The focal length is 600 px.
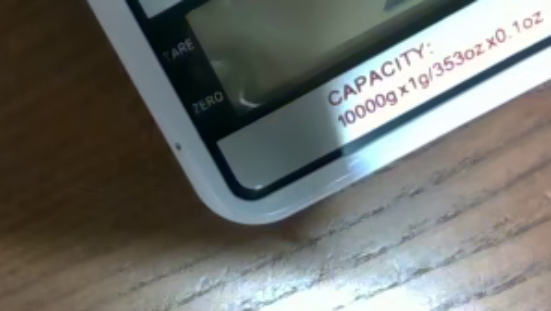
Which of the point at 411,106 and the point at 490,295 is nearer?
the point at 411,106

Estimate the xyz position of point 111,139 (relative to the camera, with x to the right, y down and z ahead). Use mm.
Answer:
(-35, -3, 123)

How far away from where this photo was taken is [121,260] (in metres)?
0.128

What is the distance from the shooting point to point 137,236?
0.128 meters

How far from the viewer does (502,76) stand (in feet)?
0.387

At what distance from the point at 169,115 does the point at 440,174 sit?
0.063m

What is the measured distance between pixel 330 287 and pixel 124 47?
2.82 inches

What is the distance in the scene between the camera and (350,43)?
11.0 cm

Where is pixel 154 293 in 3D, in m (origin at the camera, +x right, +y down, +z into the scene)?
(-0.027, 0.031, 0.131)

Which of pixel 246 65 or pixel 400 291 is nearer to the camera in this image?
pixel 246 65

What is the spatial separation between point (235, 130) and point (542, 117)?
0.228 ft

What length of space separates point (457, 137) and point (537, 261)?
1.36 inches

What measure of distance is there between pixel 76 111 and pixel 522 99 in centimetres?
9.4

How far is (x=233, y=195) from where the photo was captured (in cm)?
11.3

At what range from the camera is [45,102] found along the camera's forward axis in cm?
11.9

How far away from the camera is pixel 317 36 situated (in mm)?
108

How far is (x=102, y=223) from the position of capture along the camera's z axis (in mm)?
126

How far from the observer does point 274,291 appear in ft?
0.446

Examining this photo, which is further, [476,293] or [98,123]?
[476,293]

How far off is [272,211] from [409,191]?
0.118 ft

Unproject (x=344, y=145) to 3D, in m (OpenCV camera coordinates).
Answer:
(0.012, -0.002, 0.115)
